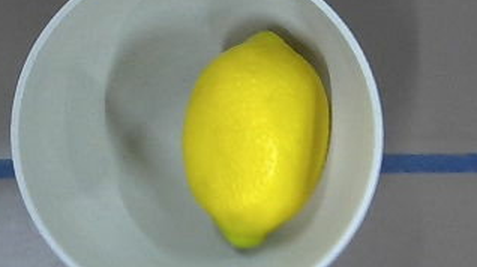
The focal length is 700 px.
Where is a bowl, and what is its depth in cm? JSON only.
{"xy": [113, 68], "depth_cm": 34.2}
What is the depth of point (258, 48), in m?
0.308
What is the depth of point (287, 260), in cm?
30.1
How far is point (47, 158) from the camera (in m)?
0.309
